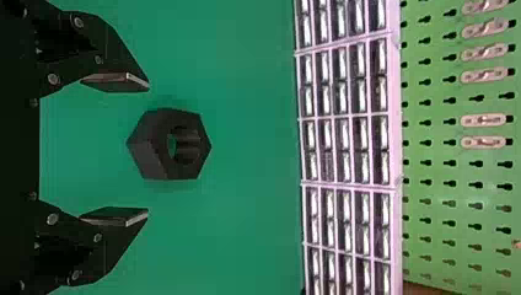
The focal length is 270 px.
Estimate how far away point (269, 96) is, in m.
0.58
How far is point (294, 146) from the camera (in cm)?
67.2
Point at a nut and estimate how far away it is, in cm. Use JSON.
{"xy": [156, 144], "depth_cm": 29.5}
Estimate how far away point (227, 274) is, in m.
0.46
